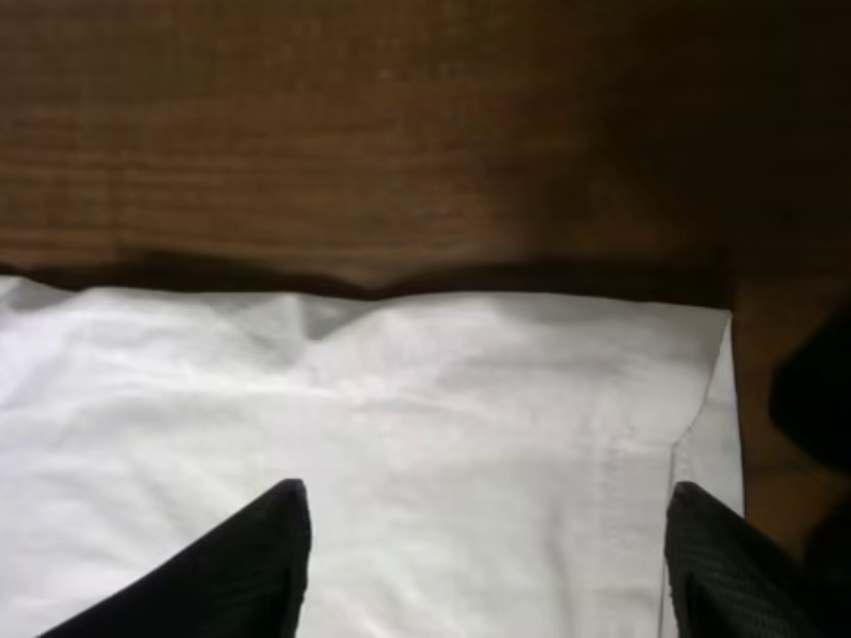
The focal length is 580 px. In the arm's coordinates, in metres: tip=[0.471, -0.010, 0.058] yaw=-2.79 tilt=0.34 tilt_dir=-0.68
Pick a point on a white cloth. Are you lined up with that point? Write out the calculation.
White cloth: at (490, 424)
Where the gripper would land: (530, 411)
Offset right in the picture ≈ -0.011 m
Offset up in the picture ≈ -0.004 m
Picture right, in the arm's axes = (cos(yaw), sin(yaw)) = (cos(-2.79), sin(-2.79)) = (-0.939, -0.344)
Picture up, in the arm's axes = (-sin(yaw), cos(yaw)) = (0.344, -0.939)
Move = offset right × picture right + offset up × picture up = -0.011 × (-0.939, -0.344) + (-0.004) × (0.344, -0.939) = (0.009, 0.008) m
Target = tip + move = (0.471, -0.010) + (0.009, 0.008) = (0.480, -0.002) m
Length of the move = √(0.009² + 0.008²) = 0.012 m
Lined up (within 0.02 m)? 0.012 < 0.02, so yes
